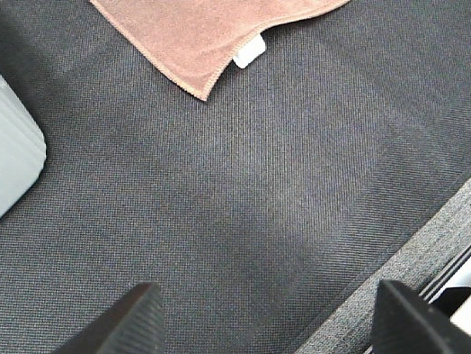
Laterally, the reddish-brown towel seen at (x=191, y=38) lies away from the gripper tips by 6.1 cm left.
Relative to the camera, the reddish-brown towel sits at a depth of 38.7 cm.
